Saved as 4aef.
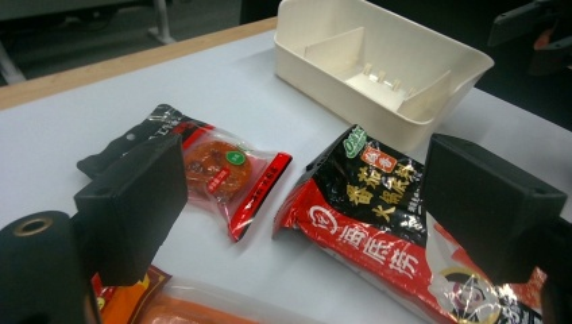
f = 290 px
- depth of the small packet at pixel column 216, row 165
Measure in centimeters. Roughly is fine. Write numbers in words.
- twenty-five centimetres
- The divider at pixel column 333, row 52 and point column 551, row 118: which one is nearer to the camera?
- the divider at pixel column 333, row 52
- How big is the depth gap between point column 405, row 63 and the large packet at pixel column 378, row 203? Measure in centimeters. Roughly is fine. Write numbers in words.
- fourteen centimetres
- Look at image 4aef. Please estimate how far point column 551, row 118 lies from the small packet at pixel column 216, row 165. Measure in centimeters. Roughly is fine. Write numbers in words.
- fifty-three centimetres
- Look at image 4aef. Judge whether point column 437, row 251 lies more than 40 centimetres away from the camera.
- no
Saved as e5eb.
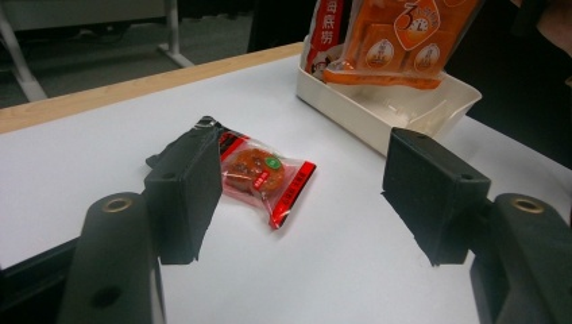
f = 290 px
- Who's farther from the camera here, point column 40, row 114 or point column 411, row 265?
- point column 40, row 114
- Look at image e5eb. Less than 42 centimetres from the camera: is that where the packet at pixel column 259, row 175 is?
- yes
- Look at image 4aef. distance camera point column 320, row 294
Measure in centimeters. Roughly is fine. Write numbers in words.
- twenty-one centimetres
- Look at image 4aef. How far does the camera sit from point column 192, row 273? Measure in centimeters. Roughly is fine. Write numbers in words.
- twenty-one centimetres
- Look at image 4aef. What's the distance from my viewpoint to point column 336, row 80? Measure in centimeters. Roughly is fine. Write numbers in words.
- thirty-three centimetres
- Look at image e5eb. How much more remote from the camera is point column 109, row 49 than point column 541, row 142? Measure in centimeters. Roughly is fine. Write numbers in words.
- one hundred twenty-four centimetres
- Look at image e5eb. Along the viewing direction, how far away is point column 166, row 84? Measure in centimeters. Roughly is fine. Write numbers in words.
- forty-five centimetres
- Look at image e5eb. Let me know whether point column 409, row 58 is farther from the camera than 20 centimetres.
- yes
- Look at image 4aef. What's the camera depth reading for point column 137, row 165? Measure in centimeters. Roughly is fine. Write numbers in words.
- seven centimetres
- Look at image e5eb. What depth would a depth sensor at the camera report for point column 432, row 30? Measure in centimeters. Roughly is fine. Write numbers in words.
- thirty-seven centimetres
